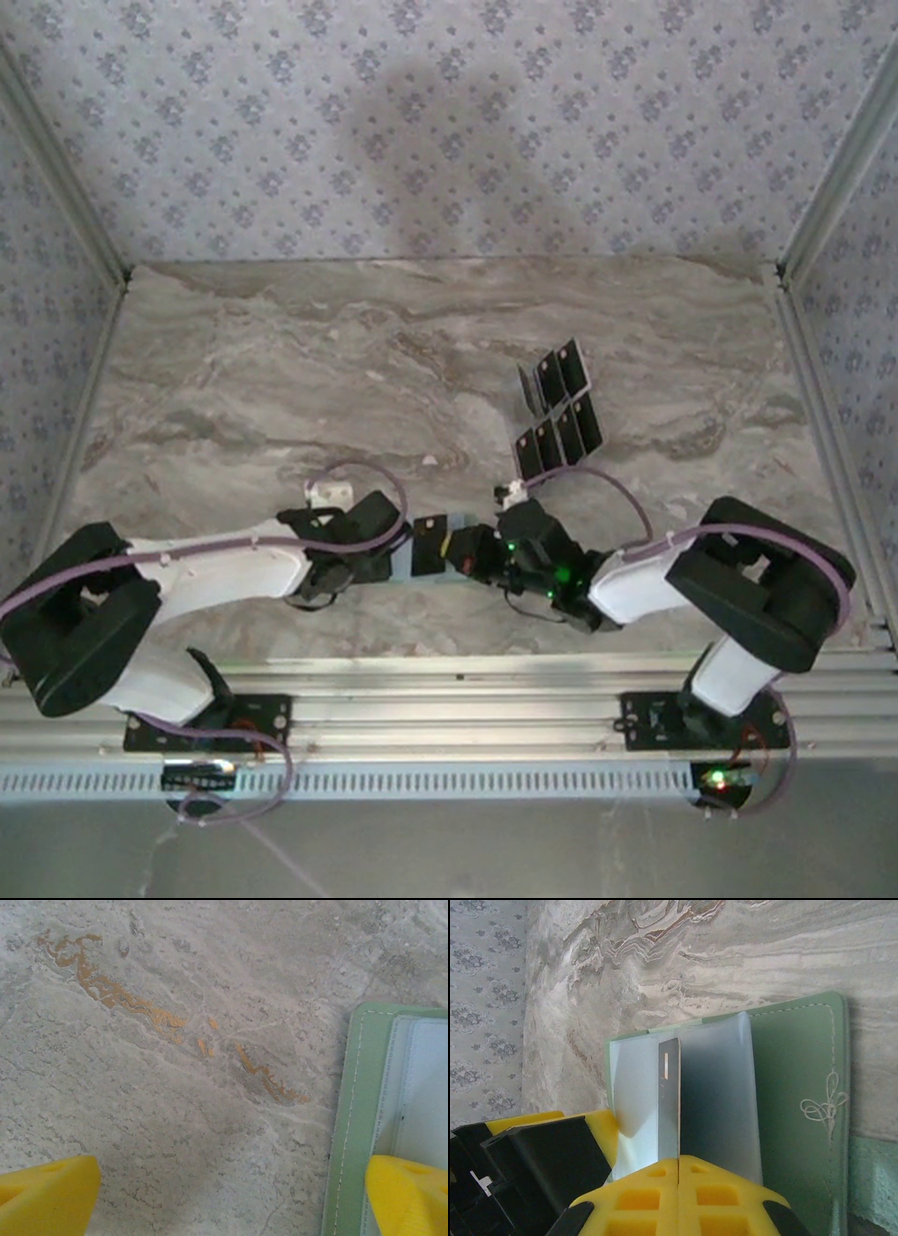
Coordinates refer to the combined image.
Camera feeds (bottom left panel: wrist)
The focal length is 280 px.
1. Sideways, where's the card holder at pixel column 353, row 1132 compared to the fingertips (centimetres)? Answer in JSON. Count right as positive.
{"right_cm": 4.1}
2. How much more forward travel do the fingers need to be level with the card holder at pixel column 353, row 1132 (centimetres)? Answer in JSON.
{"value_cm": 0.6}
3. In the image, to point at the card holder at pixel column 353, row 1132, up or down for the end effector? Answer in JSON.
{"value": "up"}
